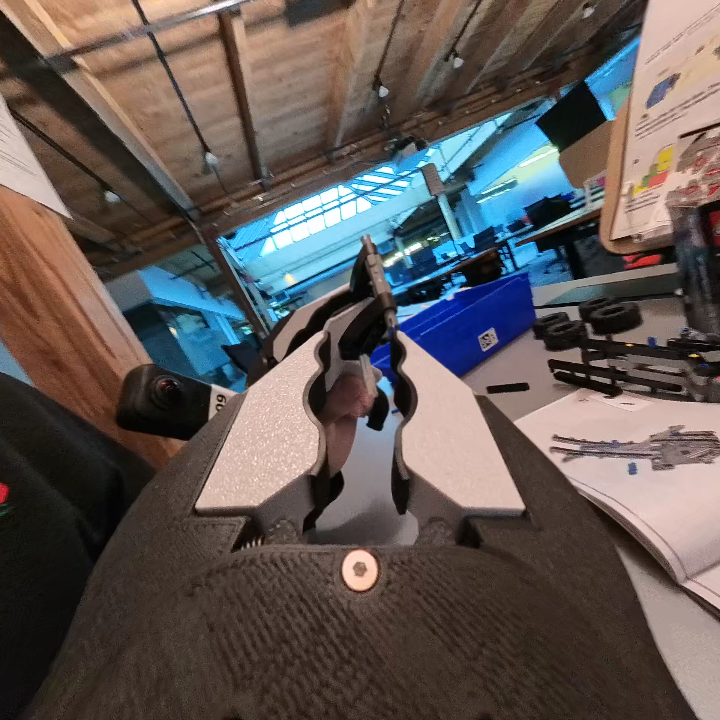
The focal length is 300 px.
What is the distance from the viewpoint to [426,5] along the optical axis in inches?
132.77

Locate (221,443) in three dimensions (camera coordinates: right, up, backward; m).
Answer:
(-0.035, -0.021, -0.077)

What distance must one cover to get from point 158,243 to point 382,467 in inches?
223.85

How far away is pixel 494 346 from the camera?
0.548 m

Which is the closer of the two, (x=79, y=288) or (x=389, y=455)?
(x=389, y=455)

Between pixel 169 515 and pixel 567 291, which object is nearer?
pixel 169 515

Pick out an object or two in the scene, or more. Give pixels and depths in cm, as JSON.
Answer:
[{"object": "wooden post", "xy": [58, 311], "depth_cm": 67.8}, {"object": "upright lego box", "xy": [697, 272], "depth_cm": 29.7}, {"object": "axle", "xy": [380, 280], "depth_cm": 12.8}, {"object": "open instruction booklet", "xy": [642, 467], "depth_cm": 19.4}, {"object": "part-built black chassis", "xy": [642, 366], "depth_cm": 28.1}, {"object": "blue bin", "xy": [459, 331], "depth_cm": 50.8}]

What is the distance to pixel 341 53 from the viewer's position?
133.15 inches

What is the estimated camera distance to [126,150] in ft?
10.671

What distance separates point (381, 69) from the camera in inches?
156.06

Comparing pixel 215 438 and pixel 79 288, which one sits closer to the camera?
pixel 215 438

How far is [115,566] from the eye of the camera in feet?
0.175

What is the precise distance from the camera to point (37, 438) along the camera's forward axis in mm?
230

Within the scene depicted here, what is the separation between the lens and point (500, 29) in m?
4.149

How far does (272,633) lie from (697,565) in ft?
0.709

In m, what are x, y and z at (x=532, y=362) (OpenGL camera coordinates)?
(0.258, -0.004, -0.451)

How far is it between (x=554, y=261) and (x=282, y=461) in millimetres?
5876

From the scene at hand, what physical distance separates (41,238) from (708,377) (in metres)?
1.136
